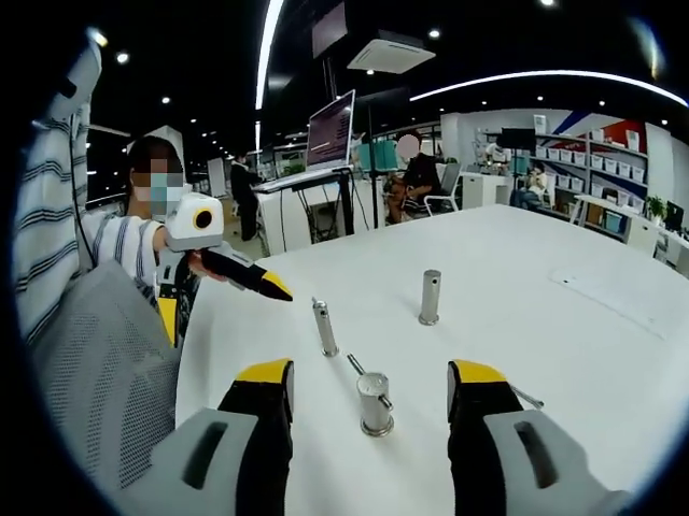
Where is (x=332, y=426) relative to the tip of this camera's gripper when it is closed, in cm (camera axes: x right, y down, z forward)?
(-2.6, 7.1, 2.5)

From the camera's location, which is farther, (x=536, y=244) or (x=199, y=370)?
(x=536, y=244)

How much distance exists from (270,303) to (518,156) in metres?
4.149

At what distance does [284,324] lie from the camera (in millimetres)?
282

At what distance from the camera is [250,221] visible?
329.5 cm

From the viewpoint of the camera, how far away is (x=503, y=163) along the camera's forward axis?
340.0 cm

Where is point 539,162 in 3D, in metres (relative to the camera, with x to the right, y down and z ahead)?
(3.840, -2.125, 3.369)

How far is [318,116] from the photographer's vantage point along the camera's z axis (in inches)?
28.60

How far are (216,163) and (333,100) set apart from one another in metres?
5.542

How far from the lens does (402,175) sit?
7.164 ft

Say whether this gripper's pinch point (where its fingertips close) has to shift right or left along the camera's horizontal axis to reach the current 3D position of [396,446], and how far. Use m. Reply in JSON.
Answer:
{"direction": "right", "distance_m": 0.024}

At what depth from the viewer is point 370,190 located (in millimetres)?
2064

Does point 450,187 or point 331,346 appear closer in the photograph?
point 331,346

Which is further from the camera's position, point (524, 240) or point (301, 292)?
point (524, 240)

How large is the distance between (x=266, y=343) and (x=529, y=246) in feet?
1.863

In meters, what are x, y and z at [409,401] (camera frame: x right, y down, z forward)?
(0.043, 0.120, 0.167)

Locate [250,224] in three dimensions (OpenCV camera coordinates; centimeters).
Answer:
(-172.6, -61.2, 330.5)

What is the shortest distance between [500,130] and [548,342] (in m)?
5.861

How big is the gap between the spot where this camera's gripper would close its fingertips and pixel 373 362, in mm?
97

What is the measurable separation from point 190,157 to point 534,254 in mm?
6243

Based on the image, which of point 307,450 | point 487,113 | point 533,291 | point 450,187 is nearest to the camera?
point 307,450

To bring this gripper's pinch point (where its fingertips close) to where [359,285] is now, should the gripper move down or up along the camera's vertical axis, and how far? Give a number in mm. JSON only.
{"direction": "up", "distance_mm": 26}

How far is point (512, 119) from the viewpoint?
3577mm

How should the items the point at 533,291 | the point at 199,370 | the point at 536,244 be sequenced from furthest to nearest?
the point at 536,244
the point at 533,291
the point at 199,370

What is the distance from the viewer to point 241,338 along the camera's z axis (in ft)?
0.843

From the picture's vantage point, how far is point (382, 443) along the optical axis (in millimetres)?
133

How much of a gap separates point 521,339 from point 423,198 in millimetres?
1973
